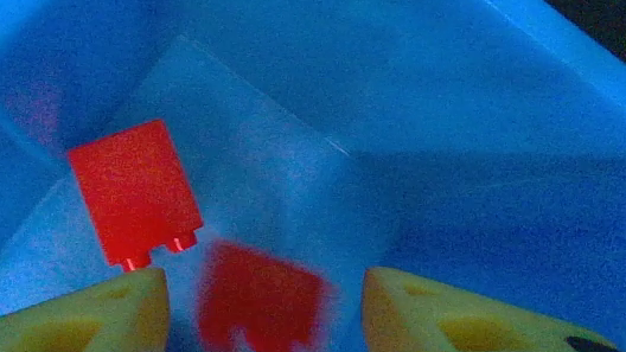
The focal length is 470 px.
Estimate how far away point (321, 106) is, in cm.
17.7
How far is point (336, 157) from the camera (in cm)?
20.1
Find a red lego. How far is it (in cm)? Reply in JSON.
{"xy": [131, 176], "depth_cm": 14.2}
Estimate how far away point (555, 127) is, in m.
0.12
